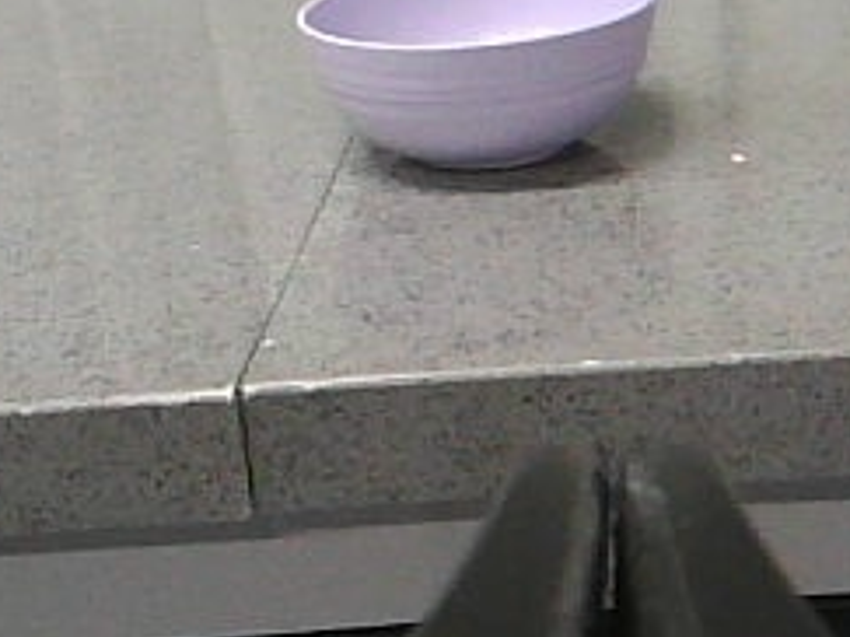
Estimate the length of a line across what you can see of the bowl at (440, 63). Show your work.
Actual size ~ 11.6 cm
Endpoints: (316, 63), (641, 63)
Size in the image = 641 - 316 = 325 px
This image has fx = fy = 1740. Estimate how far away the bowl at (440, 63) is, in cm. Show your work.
Depth = focal length * actual size / size in the image = 1740 * 11.6 / 325 = 62.1 cm
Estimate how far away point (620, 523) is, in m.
0.104
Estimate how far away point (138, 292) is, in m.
0.556
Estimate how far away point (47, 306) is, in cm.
54.8
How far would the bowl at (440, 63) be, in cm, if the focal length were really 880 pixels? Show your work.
Depth = focal length * actual size / size in the image = 880 * 11.6 / 325 = 31.4 cm
